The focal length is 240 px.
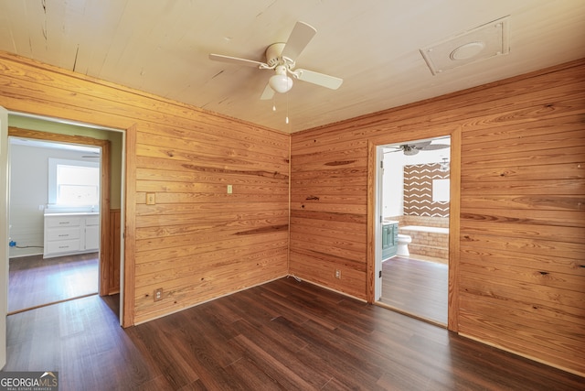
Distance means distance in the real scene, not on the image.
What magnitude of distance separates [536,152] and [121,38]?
3.38 meters

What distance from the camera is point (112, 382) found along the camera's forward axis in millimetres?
1758

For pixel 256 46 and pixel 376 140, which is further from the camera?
pixel 376 140

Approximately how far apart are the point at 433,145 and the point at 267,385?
3818 millimetres

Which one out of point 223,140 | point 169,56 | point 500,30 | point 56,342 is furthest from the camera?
point 223,140

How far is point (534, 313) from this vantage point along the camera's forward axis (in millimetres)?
2023

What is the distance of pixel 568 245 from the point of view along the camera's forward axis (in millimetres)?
1891

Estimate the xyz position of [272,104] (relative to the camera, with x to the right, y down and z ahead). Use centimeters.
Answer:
(-23, -107, 280)

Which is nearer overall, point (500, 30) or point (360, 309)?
point (500, 30)

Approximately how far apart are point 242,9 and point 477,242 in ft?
9.00

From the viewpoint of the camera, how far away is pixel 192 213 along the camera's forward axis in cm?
292

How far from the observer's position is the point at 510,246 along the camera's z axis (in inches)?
83.7

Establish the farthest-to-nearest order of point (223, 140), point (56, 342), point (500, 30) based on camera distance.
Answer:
1. point (223, 140)
2. point (56, 342)
3. point (500, 30)

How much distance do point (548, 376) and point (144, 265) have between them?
3.72 m

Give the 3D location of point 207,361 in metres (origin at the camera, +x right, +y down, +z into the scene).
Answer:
(-0.72, 1.40, 2.00)

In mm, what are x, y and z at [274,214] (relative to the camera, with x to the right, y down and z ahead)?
(-291, 313, 3865)

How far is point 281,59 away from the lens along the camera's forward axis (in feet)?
5.43

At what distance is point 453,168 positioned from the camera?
2424 mm

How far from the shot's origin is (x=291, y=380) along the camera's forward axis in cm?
180

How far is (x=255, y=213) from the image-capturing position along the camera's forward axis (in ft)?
11.8

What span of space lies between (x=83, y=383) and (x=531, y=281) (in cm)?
366

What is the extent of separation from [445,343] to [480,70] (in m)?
2.47

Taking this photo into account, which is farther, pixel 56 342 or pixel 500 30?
pixel 56 342
